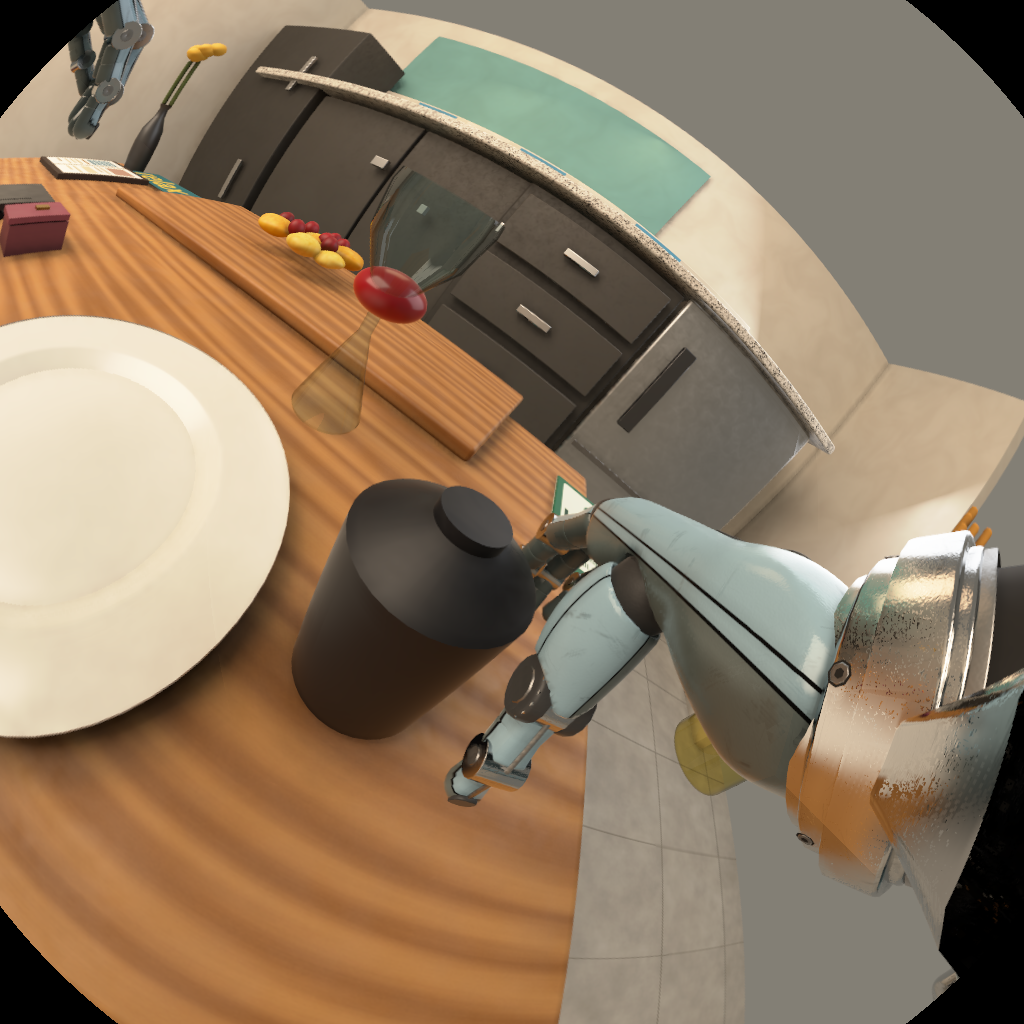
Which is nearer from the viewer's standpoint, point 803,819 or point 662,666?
point 803,819

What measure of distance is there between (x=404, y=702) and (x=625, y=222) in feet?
6.225

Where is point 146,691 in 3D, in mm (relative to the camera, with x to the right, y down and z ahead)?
(-179, 88, 116)

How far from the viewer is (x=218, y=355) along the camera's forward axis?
1.181ft

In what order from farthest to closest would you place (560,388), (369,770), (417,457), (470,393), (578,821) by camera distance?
1. (560,388)
2. (470,393)
3. (417,457)
4. (578,821)
5. (369,770)

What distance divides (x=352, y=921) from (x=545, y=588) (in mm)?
237

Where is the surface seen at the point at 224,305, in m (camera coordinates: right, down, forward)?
(-0.459, -0.330, 0.440)

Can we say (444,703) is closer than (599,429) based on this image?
Yes

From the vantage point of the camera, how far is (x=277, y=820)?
0.437 ft

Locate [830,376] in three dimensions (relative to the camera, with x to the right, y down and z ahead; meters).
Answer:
(2.329, -0.991, 2.056)

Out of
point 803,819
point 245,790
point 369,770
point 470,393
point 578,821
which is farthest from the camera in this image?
point 470,393

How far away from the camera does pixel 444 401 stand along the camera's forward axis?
637 millimetres

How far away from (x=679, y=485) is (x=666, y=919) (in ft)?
6.684

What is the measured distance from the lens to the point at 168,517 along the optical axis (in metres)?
0.202

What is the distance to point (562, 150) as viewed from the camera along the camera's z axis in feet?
5.730

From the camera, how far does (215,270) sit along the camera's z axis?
49.6 cm

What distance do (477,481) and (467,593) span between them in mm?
431

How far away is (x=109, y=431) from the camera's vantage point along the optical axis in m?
0.192

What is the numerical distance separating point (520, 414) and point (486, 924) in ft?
6.135

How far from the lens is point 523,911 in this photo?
16.0 cm

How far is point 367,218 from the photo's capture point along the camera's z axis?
158.1 centimetres

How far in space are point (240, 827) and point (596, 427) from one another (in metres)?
1.937

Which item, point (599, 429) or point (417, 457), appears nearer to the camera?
point (417, 457)
